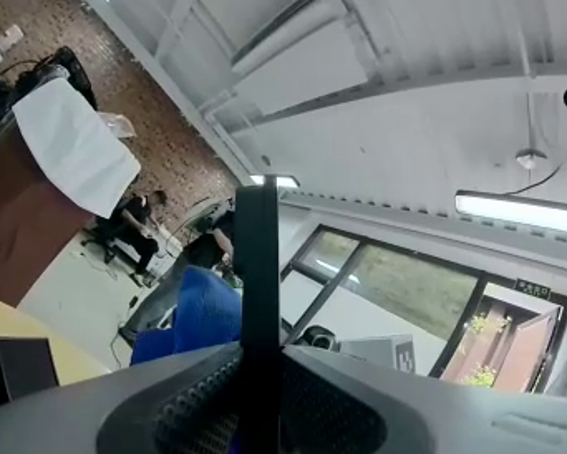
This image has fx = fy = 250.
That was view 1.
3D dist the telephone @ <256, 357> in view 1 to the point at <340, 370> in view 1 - 0.04m
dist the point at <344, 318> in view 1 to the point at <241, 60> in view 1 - 3.17m
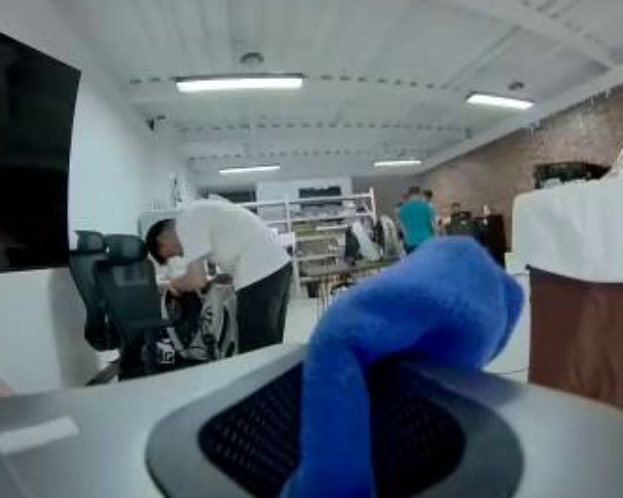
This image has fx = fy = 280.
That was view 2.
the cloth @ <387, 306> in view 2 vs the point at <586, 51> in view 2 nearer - The cloth @ <387, 306> in view 2
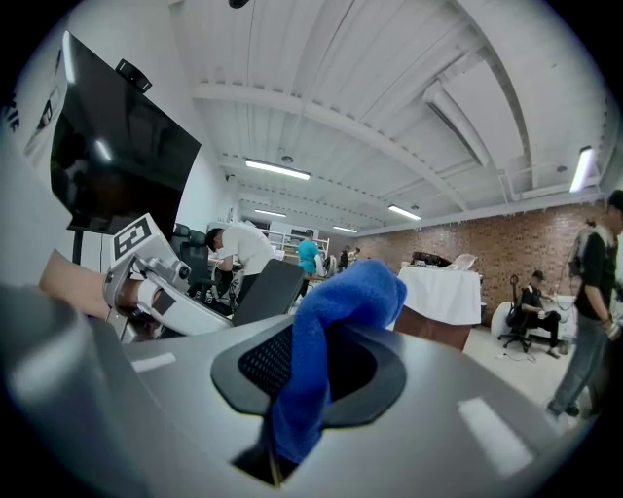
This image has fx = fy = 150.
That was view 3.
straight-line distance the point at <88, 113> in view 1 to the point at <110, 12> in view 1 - 4.62m
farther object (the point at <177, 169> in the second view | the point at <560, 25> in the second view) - The point at <177, 169> in the second view
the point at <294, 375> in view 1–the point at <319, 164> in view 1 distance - 3.59m
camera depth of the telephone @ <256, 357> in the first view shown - 0.11m
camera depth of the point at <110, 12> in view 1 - 2.81m
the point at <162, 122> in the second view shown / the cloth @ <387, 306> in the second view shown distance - 4.55m
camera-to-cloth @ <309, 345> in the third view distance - 0.07m
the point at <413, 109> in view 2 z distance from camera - 3.94m
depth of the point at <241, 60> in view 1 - 2.21m
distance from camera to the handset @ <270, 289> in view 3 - 0.14m
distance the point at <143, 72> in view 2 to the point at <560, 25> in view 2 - 4.54m
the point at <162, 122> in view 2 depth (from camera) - 3.63m
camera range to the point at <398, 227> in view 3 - 4.84m
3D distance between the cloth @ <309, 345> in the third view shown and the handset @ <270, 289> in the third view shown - 0.08m
